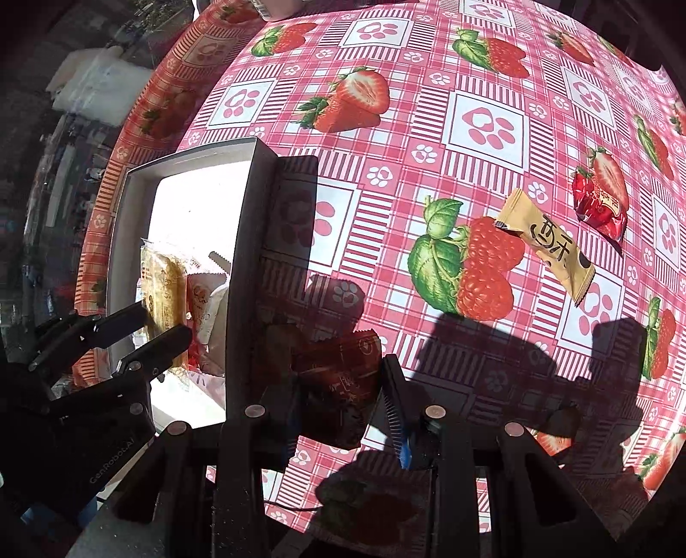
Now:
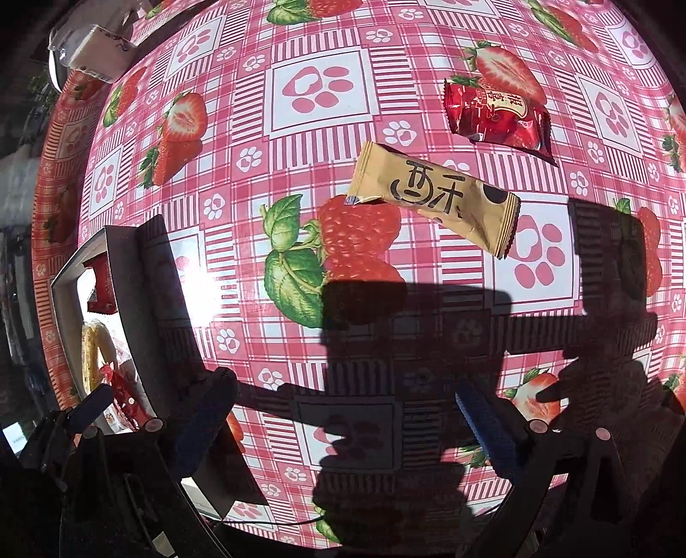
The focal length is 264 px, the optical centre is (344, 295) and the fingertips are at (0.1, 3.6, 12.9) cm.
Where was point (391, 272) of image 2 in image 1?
[507, 288]
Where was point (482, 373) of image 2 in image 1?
[538, 389]
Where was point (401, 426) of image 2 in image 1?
[465, 417]
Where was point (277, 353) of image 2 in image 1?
[393, 320]
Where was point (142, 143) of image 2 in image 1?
[306, 88]
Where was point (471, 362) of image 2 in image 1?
[534, 377]
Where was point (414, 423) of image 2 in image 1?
[477, 418]
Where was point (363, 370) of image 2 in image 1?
[460, 358]
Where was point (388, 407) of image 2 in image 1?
[463, 397]
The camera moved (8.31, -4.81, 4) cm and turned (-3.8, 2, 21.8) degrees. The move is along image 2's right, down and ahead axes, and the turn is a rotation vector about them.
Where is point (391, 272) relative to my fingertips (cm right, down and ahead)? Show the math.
Match in image 1: (507, 288)
Lens distortion: too large to triangulate
Estimated depth ≈ 13.7 cm
Right of the camera = (x - centre x) · depth / focal length = (391 - 344) · 13.7 / 264 = 2.4 cm
Down from the camera = (y - centre y) · depth / focal length = (272 - 295) · 13.7 / 264 = -1.2 cm
From the fingertips = (right, down, depth) - fingertips = (2.4, -1.2, 13.7) - (0.1, 3.6, 12.9) = (2.3, -4.8, 0.8) cm
Between the fingers? no
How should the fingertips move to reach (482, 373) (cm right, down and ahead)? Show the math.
Match in image 1: (538, 389)
Lens distortion: too large to triangulate
Estimated depth ≈ 13.5 cm
Right of the camera ≈ 8.0 cm
Down from the camera ≈ 4.6 cm
From the fingertips = (right, down, depth) - fingertips = (8.0, 4.6, 13.5) - (0.1, 3.6, 12.9) = (7.9, 1.0, 0.6) cm
Between the fingers? no
